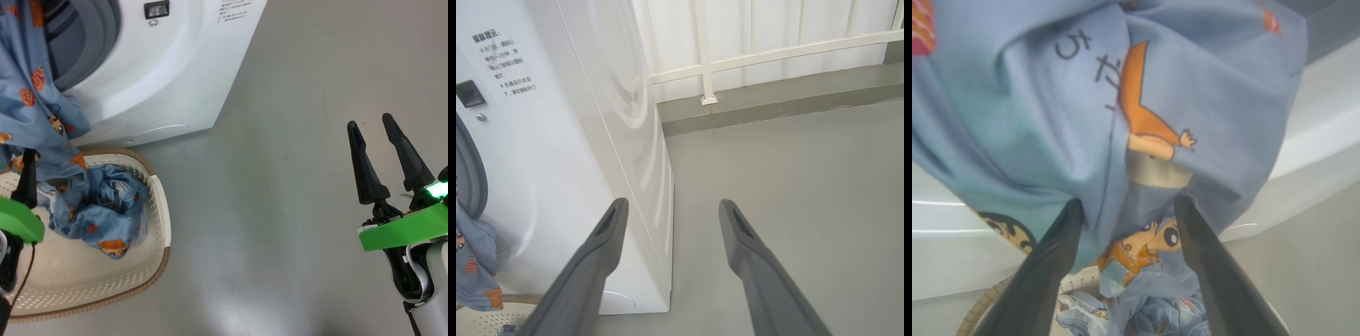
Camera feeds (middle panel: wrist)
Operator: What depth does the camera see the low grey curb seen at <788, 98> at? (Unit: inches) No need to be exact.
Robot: 38
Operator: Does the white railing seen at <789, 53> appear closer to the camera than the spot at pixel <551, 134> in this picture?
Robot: Nope.
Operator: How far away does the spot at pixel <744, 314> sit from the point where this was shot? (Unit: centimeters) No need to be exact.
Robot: 42
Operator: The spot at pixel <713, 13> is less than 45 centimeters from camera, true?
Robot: Nope.
